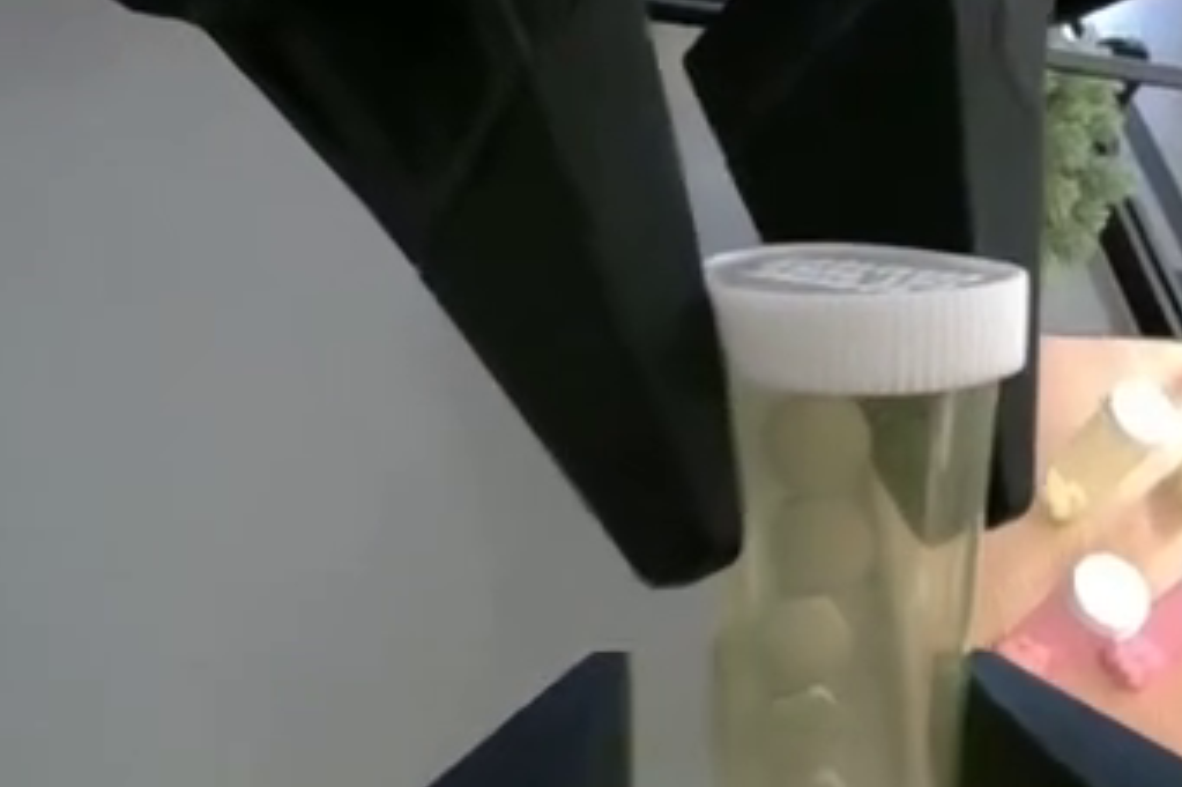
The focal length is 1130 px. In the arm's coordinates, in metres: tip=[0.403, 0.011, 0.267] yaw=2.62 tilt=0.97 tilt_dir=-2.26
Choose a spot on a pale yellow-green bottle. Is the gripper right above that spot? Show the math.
Pale yellow-green bottle: pixel (837, 601)
Where the gripper would land: (808, 720)
Offset right in the image ≈ -0.006 m (measured parallel to the ground, though from here the point appears right of the landing spot)
Offset up in the image ≈ -0.001 m
Image right, in the arm's axes = (cos(yaw), sin(yaw)) = (cos(2.62), sin(2.62)) = (-0.867, 0.498)
Image up, in the arm's axes = (-sin(yaw), cos(yaw)) = (-0.498, -0.867)
Move = offset right × image right + offset up × image up = -0.006 × (-0.867, 0.498) + (-0.001) × (-0.498, -0.867) = (0.006, -0.002) m
New position = tip + move = (0.403, 0.011) + (0.006, -0.002) = (0.409, 0.009) m
Distance to move = √(0.006² + (-0.002)²) = 0.006 m
Lined up (within 0.02 m)? 0.006 < 0.02, so yes
